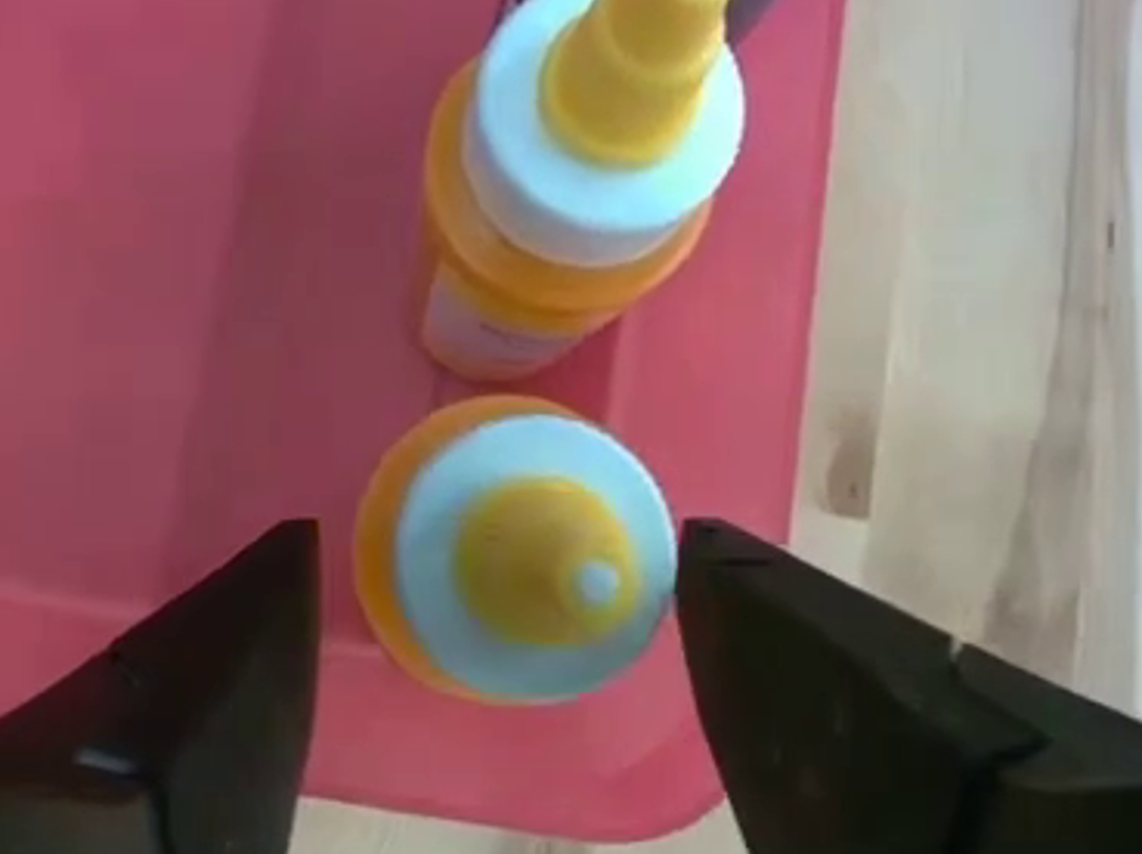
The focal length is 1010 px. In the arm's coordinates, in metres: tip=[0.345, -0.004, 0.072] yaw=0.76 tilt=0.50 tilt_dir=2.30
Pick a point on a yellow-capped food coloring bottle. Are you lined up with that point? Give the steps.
Yellow-capped food coloring bottle: pixel (515, 546)
Where the gripper would land: (522, 579)
Offset right in the image ≈ -0.002 m
Offset up in the image ≈ 0.004 m
Image right, in the arm's axes = (cos(yaw), sin(yaw)) = (cos(0.76), sin(0.76)) = (0.725, 0.689)
Image up, in the arm's axes = (-sin(yaw), cos(yaw)) = (-0.689, 0.725)
Move = offset right × image right + offset up × image up = -0.002 × (0.725, 0.689) + 0.004 × (-0.689, 0.725) = (-0.004, 0.002) m
New position = tip + move = (0.345, -0.004) + (-0.004, 0.002) = (0.341, -0.002) m
Length of the move = √((-0.004)² + 0.002²) = 0.004 m
Lined up (within 0.02 m)? 0.004 < 0.02, so yes
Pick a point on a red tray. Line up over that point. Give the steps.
Red tray: pixel (60, 255)
Where the gripper would land: (522, 579)
Offset right in the image ≈ -0.079 m
Offset up in the image ≈ 0.058 m
Image right, in the arm's axes = (cos(yaw), sin(yaw)) = (cos(0.76), sin(0.76)) = (0.725, 0.689)
Image up, in the arm's axes = (-sin(yaw), cos(yaw)) = (-0.689, 0.725)
Move = offset right × image right + offset up × image up = -0.079 × (0.725, 0.689) + 0.058 × (-0.689, 0.725) = (-0.097, -0.012) m
New position = tip + move = (0.345, -0.004) + (-0.097, -0.012) = (0.248, -0.016) m
Length of the move = √((-0.097)² + (-0.012)²) = 0.098 m
Lined up already (within 0.02 m)? 0.098 ≥ 0.02, so no
